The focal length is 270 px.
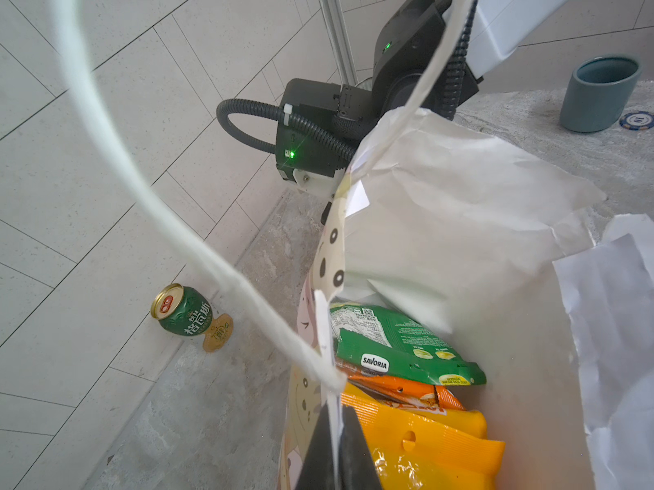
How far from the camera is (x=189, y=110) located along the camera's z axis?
467 mm

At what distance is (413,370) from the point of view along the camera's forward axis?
200 millimetres

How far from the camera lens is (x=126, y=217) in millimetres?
418

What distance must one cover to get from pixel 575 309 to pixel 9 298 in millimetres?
548

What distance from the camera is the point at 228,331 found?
45.0 cm

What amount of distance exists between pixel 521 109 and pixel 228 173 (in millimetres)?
573

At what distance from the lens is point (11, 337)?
1.108 feet

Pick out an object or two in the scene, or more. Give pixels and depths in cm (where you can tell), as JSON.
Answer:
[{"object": "paper bag", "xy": [463, 212], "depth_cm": 17.9}, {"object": "green packet", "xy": [399, 347]}]

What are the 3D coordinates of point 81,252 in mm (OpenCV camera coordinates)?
(-335, 10, 382)

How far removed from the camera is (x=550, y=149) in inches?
17.65

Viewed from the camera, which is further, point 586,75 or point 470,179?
point 586,75

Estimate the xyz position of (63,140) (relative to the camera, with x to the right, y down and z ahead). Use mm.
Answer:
(-326, -121, 353)

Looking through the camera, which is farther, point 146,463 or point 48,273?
point 146,463

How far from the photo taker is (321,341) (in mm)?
95

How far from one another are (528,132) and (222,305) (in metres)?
0.622

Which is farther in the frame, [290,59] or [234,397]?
[290,59]

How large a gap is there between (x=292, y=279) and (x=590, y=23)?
0.687 m

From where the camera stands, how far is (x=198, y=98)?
0.476 metres
